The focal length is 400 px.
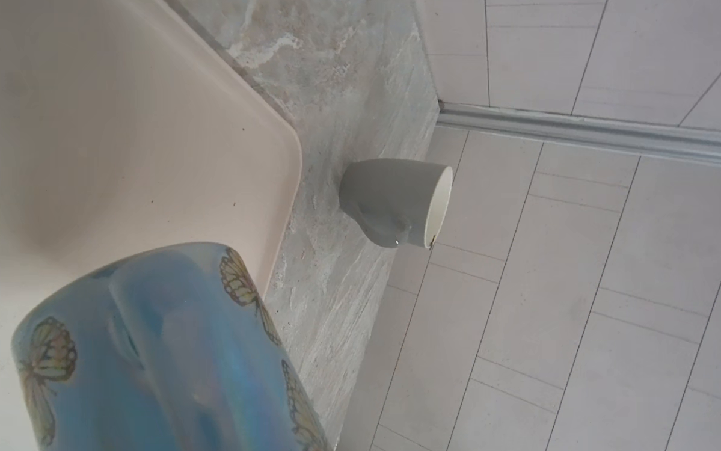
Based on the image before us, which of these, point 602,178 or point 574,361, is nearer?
point 574,361

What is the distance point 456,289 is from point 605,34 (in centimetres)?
39.4

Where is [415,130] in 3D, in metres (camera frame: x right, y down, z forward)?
(0.075, -0.130, 0.652)

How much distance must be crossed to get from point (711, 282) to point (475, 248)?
1.018 feet

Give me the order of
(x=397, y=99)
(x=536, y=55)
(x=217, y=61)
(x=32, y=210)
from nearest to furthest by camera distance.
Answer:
(x=32, y=210), (x=217, y=61), (x=397, y=99), (x=536, y=55)

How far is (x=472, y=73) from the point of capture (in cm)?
69.9

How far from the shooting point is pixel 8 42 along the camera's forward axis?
138 millimetres

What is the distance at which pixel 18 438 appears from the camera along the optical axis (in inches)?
6.50

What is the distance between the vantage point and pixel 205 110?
23.9 cm

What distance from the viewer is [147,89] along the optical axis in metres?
0.199

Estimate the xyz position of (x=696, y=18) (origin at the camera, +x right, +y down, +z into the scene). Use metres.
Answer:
(0.336, -0.195, 0.507)

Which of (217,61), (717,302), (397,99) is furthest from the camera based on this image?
(717,302)

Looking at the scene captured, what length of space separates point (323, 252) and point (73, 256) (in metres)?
0.294

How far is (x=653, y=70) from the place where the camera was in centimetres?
59.7

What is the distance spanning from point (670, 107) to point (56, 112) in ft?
2.450

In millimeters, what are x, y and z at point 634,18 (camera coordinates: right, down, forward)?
(290, -208, 526)

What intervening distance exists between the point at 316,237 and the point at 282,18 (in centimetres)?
20.0

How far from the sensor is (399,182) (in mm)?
418

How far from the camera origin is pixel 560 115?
2.443ft

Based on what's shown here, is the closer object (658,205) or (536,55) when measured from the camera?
(536,55)

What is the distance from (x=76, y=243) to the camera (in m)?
0.176

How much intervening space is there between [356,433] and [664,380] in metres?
0.479

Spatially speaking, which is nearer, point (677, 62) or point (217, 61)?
point (217, 61)
